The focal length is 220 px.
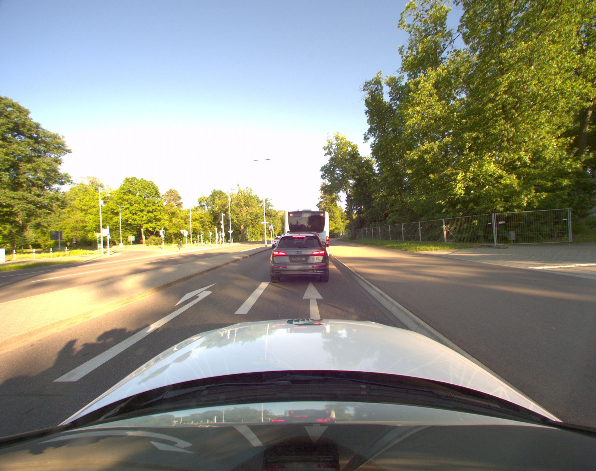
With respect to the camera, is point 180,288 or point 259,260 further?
point 259,260

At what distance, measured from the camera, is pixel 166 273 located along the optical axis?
8.95m

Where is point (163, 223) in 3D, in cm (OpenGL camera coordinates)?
(-4381, 337, -7055)

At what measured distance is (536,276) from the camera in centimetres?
575

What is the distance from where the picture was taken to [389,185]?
28498mm

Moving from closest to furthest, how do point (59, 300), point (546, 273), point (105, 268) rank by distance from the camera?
1. point (59, 300)
2. point (546, 273)
3. point (105, 268)

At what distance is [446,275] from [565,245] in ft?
36.8

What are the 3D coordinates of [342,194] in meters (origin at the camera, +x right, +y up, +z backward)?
(7.57, 7.37, -41.76)

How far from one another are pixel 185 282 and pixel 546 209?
19890 millimetres

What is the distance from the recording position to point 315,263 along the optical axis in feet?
22.0

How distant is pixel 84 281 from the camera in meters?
8.09

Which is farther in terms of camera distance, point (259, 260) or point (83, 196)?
point (83, 196)

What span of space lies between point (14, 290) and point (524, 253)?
19.2m

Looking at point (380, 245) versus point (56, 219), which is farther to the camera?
point (56, 219)

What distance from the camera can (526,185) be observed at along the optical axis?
15155mm

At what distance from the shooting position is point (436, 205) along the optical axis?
18.5 m

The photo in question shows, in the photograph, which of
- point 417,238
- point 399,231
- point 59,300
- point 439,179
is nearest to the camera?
point 59,300

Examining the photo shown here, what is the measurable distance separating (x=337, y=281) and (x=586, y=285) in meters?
5.48

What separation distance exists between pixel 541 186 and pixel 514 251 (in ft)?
24.1

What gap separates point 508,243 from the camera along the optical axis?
14.4m

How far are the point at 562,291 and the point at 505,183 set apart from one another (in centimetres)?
1228

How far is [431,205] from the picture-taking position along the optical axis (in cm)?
1836

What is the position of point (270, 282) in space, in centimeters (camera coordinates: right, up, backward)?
(-104, -154, -723)
